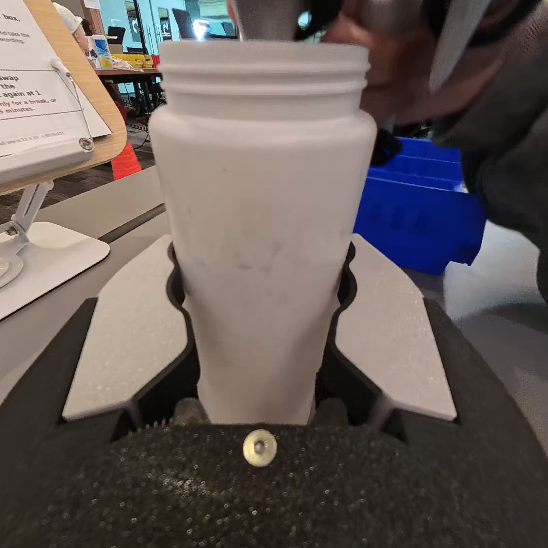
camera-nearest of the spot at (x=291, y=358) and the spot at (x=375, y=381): The spot at (x=375, y=381)
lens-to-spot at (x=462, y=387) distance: 2.6 inches
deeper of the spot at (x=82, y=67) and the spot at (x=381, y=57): The spot at (x=82, y=67)
